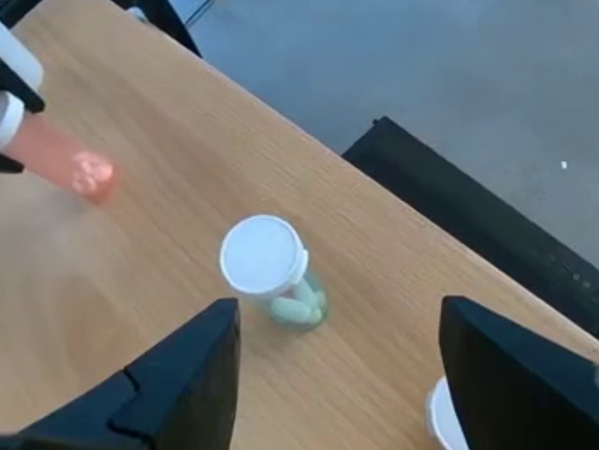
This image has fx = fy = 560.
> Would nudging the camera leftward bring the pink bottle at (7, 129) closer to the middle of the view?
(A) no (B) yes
(B)
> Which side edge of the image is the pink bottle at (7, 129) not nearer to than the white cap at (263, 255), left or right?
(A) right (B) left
(A)
